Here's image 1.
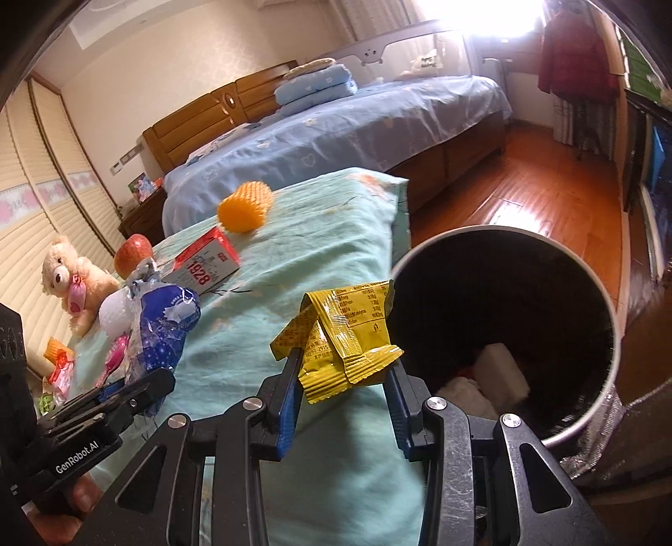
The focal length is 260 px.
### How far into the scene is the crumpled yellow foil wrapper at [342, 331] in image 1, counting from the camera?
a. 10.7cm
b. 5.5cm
a. 10.7cm

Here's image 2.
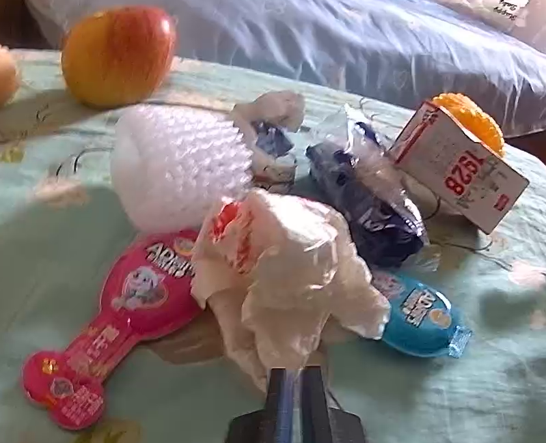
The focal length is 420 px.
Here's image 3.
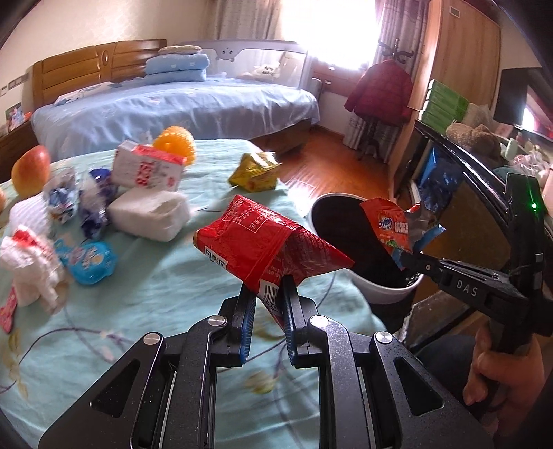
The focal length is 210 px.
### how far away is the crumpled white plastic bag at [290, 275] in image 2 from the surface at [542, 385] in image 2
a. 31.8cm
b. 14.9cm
b. 14.9cm

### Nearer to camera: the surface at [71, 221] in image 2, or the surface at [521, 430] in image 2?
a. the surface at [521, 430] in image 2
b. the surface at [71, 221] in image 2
a. the surface at [521, 430] in image 2

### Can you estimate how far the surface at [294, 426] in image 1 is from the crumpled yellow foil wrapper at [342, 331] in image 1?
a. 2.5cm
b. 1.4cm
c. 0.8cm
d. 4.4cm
d. 4.4cm

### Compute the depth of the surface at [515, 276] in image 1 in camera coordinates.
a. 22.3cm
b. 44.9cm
a. 22.3cm

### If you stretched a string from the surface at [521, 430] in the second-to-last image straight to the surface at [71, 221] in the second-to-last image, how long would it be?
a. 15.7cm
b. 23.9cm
b. 23.9cm

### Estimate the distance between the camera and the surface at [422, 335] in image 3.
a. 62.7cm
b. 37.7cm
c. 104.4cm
b. 37.7cm

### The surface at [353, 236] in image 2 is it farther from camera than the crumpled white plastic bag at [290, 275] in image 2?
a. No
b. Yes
b. Yes

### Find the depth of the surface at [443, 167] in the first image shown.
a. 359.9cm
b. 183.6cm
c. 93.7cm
c. 93.7cm

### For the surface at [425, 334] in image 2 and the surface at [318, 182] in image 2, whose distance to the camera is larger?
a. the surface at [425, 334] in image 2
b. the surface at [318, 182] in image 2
b. the surface at [318, 182] in image 2

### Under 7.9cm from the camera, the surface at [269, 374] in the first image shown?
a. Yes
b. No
b. No

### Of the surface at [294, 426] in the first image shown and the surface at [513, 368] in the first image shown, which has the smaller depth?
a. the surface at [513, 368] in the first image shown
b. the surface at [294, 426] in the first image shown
b. the surface at [294, 426] in the first image shown

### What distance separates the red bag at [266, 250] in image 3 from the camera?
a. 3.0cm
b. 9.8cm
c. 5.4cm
b. 9.8cm

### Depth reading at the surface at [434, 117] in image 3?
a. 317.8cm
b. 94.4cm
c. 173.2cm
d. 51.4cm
b. 94.4cm

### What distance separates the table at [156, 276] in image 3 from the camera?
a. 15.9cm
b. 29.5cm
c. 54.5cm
a. 15.9cm

